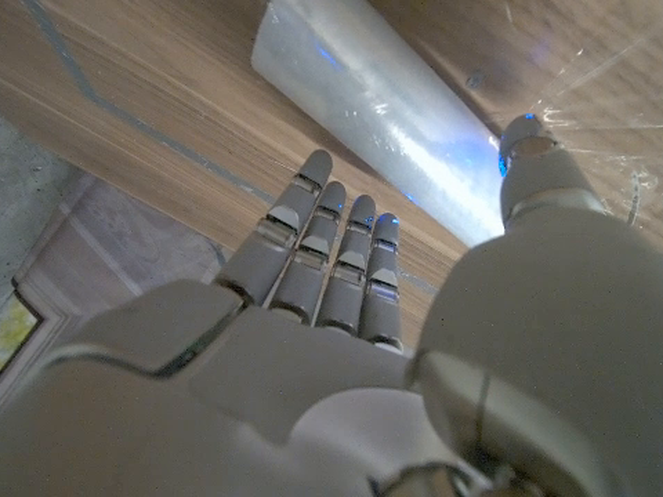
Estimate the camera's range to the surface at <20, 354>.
Around 455 millimeters.
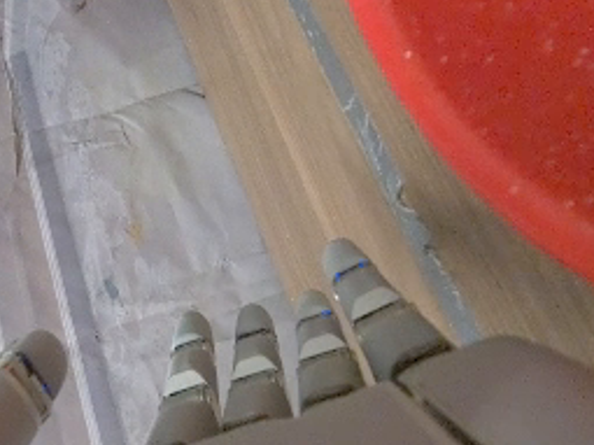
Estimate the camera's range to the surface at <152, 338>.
Around 450 millimeters.
